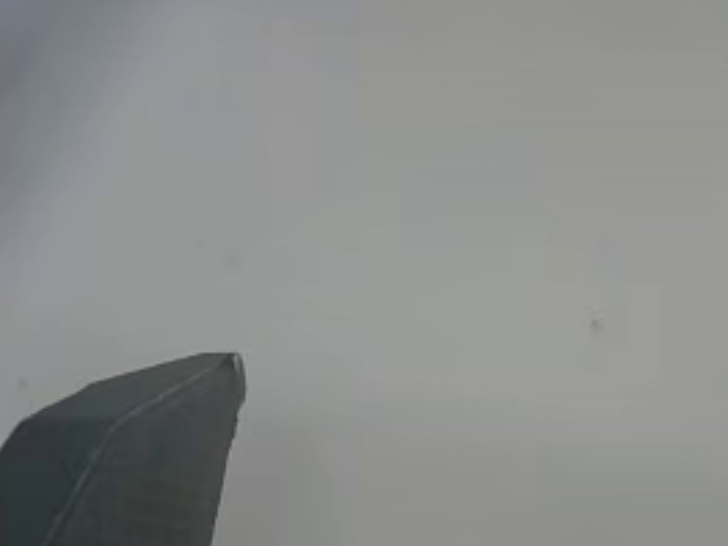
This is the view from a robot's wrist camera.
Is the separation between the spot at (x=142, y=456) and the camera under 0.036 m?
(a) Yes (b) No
(b)
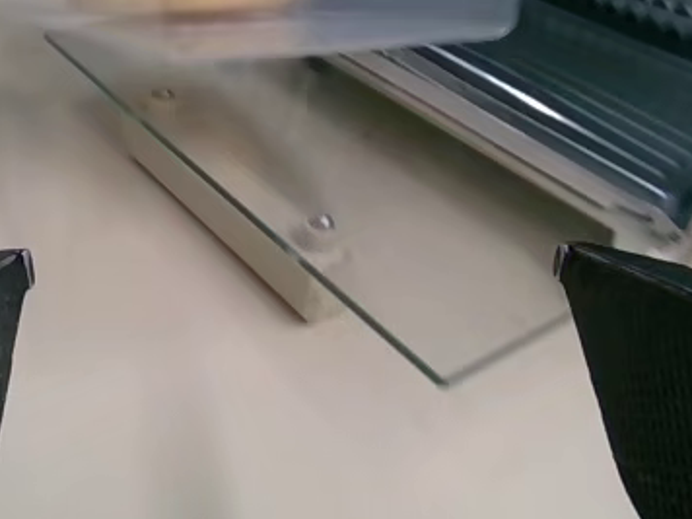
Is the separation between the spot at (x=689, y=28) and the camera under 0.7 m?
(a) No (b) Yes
(b)
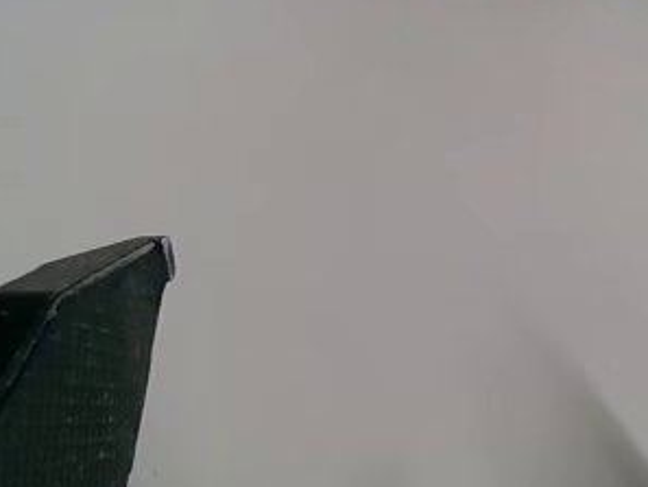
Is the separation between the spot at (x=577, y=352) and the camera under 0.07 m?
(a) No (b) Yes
(a)
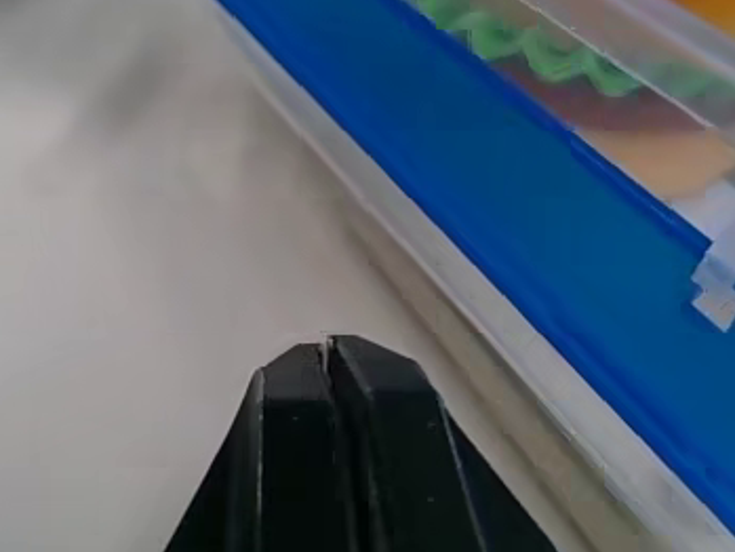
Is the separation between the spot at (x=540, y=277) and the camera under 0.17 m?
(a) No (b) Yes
(b)
